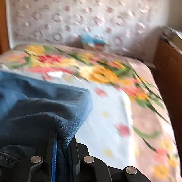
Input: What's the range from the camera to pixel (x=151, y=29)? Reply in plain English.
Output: Somewhere near 5.6 feet.
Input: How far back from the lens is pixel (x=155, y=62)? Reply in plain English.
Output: Around 6.1 feet.
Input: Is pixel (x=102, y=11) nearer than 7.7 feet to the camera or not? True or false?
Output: True
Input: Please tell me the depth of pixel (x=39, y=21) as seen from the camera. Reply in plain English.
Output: The depth is 5.9 feet.
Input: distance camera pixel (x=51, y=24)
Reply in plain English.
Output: The depth is 6.0 feet.
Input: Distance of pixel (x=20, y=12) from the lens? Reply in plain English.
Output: 5.6 feet.
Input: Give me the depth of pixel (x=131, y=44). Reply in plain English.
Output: Looks like 6.1 feet.
